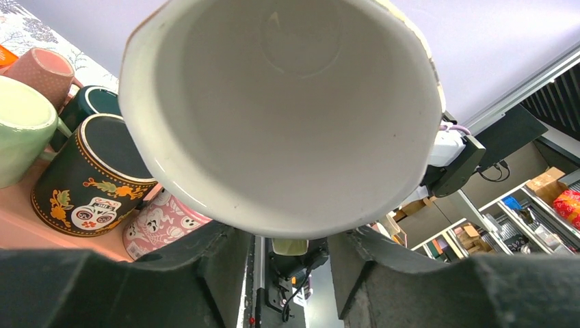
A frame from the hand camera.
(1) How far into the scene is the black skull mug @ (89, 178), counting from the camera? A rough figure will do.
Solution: Estimated at 30 cm.
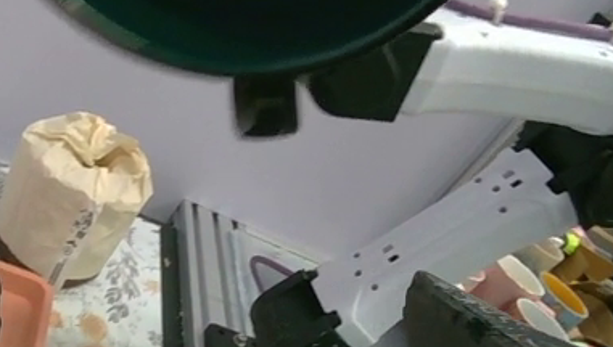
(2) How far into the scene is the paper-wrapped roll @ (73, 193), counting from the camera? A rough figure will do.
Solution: Estimated at 55 cm.
